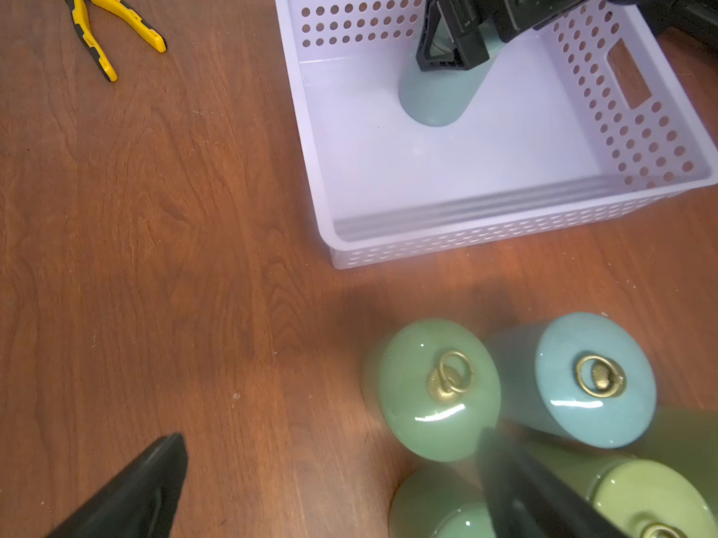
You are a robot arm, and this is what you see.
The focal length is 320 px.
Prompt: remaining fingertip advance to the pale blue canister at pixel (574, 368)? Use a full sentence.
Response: The approach depth from the fingertips to the pale blue canister at pixel (574, 368) is about 3.4 inches.

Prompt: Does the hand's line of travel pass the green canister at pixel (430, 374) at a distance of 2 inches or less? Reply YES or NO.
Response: NO

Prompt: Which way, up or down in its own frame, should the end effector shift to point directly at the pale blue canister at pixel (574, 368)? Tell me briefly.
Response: It's down in the gripper's frame.

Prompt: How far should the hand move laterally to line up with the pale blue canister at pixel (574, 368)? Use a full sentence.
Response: The left/right gap between the gripper fingers and the pale blue canister at pixel (574, 368) measures 6.0 inches to the right.

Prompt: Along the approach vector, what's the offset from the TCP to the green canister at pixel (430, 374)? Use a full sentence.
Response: Looking down the gripper's axis, the fingertips are behind the green canister at pixel (430, 374) by 3.1 inches.

